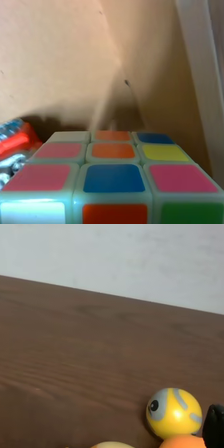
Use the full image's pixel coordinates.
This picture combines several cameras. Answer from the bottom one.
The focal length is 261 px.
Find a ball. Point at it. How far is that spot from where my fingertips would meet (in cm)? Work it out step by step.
Where the fingertips would meet: at (73, 419), depth: about 9.5 cm
Ball: at (174, 411), depth: about 26.3 cm
Forward = object depth - fingertip depth = 26.3 - 9.5 = 16.8 cm
Right of the fingertips: about 10.0 cm
Down from the fingertips: about 5.2 cm
Total distance = sqrt(forward^2 + right^2 + down^2) = sqrt(16.8^2 + 10.0^2 + 5.2^2) = 20.2 cm
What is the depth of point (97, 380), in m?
0.363
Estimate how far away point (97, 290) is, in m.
0.619
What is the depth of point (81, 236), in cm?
55.9
